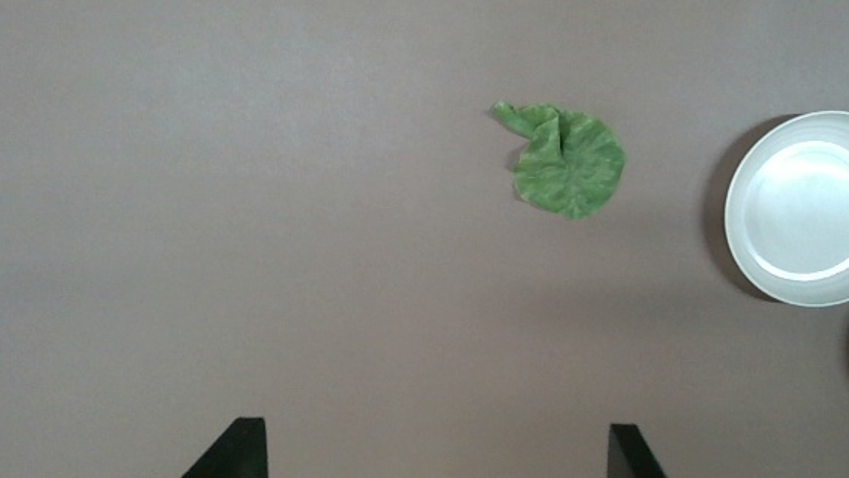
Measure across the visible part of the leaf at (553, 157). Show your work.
Actual size ≈ 9.9 cm
Edge pixels: (541, 207), (565, 111)
Size in pixels = √((565 − 541)² + (207 − 111)²) = 99 px
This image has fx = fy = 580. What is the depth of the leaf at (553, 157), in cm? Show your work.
Depth = focal length × actual size / size in pixels = 580 × 9.9 / 99 = 58.0 cm
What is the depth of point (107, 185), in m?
0.599
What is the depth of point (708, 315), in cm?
61.9
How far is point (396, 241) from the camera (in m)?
0.608
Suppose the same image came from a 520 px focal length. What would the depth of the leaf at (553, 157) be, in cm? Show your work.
Depth = focal length × actual size / size in pixels = 520 × 9.9 / 99 = 52.0 cm
